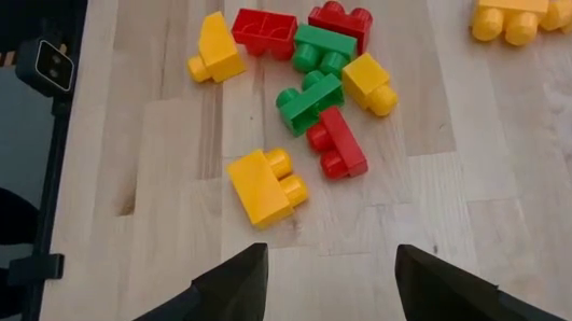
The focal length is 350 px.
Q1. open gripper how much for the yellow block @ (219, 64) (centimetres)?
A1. 5.2 centimetres

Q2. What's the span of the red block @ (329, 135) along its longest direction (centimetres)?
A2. 6.3 centimetres

